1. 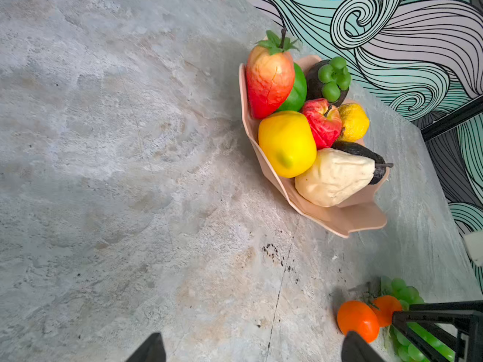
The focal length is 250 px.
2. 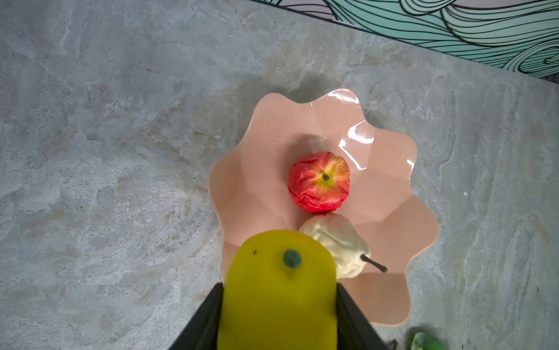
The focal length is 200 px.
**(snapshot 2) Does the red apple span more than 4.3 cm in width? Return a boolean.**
True

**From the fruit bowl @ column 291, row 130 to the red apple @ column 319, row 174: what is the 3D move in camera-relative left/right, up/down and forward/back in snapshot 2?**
2.5 cm to the right, 5.1 cm down, 3.9 cm back

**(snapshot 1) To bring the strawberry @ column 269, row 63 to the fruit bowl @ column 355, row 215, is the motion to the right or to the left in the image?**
Right

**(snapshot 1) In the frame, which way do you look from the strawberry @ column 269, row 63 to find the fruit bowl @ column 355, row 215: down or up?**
Down

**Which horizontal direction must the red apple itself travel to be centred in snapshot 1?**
Left

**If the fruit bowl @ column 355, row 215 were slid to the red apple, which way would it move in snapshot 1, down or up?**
Up

